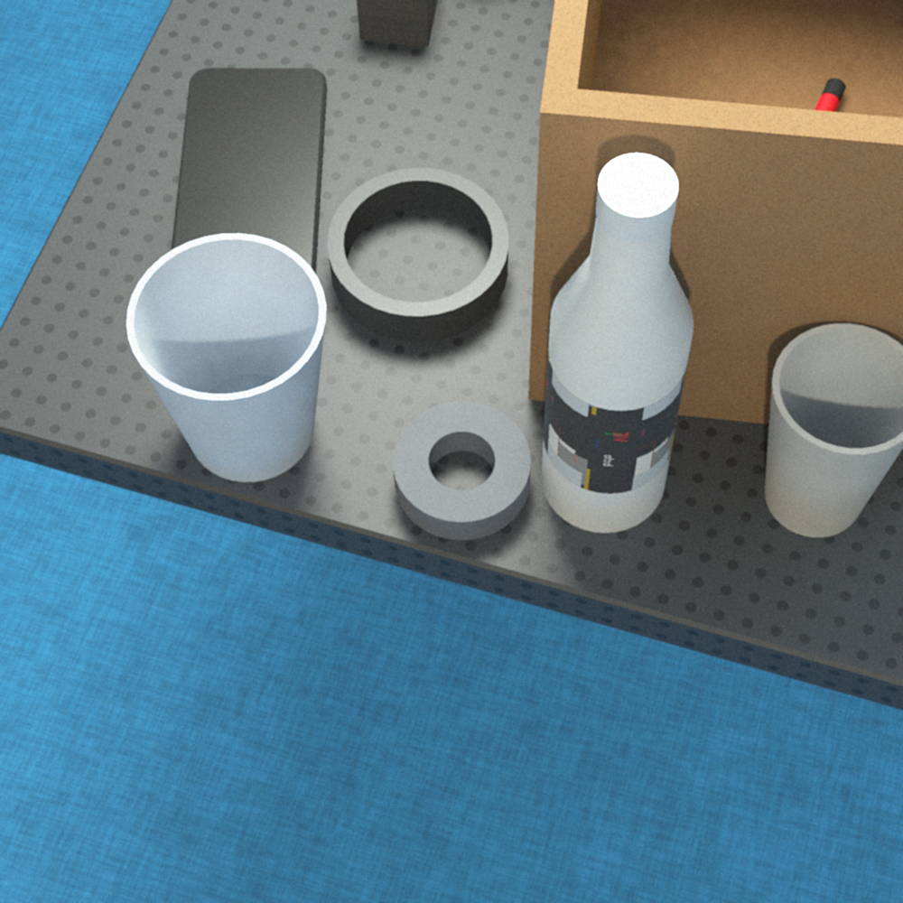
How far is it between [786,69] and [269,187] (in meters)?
0.293

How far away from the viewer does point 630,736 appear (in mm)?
1676

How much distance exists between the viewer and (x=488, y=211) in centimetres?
93.6

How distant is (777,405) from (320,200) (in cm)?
29.7

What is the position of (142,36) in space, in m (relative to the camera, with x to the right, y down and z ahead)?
(-0.355, -0.477, 2.098)

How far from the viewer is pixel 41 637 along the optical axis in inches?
68.22

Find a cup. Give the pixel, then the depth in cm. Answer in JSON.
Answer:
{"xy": [231, 345], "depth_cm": 89.5}

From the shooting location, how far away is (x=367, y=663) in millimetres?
1715

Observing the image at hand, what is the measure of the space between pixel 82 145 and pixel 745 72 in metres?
1.172

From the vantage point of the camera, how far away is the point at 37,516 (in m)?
1.797

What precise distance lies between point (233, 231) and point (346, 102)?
0.356 feet

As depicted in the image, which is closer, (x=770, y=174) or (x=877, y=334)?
(x=770, y=174)

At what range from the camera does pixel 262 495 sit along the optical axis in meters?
0.885

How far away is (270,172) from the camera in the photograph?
3.185ft

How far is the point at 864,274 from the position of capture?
2.568 feet

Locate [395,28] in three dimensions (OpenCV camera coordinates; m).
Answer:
(-0.031, -0.235, 1.013)

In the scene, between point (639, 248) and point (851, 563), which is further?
point (851, 563)

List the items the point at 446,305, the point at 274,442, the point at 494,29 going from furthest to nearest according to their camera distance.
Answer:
the point at 494,29 → the point at 446,305 → the point at 274,442
